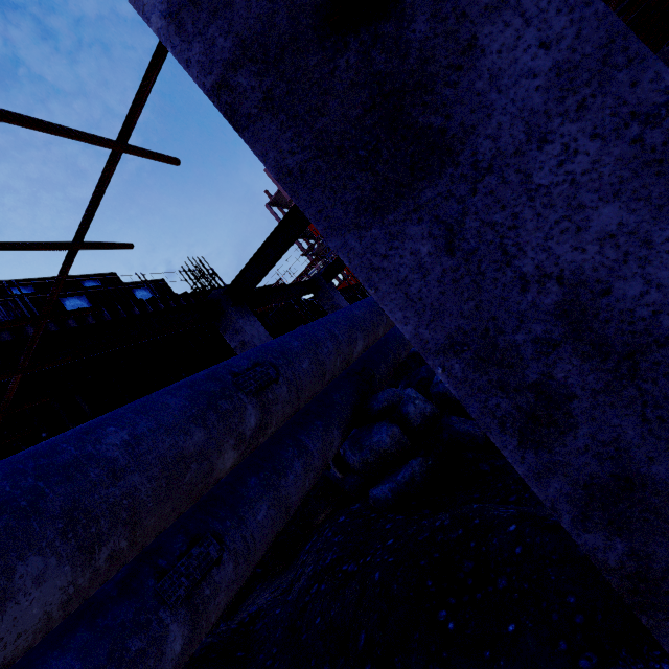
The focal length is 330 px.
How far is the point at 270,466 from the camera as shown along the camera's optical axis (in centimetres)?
274

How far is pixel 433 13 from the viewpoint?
62 cm

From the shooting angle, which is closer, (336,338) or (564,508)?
(564,508)

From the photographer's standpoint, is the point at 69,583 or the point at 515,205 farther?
the point at 69,583

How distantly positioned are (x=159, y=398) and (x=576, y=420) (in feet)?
6.25

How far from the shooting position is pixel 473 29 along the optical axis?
1.99 ft

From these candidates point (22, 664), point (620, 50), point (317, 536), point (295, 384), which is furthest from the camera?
point (317, 536)

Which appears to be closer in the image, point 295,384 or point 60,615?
point 60,615

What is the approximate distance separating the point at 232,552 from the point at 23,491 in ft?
4.34

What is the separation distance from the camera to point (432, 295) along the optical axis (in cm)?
74

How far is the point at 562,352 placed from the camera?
67cm

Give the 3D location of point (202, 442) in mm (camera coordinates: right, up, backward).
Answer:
(-716, -586, -1812)

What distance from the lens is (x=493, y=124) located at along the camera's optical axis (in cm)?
63

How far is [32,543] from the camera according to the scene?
45.3 inches

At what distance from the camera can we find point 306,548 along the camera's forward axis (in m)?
3.30

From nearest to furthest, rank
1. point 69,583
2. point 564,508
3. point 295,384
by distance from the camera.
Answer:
point 564,508
point 69,583
point 295,384

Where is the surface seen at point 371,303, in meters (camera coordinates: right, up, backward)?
(0.56, 0.46, -5.03)

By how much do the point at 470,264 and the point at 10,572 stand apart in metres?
1.66

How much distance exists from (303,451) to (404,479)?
1.16 m

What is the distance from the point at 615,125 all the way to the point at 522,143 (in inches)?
5.4

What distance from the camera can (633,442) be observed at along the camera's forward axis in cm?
66

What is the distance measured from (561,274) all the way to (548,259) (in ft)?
0.12

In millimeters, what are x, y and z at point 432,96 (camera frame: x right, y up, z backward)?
(191, 466, -655)
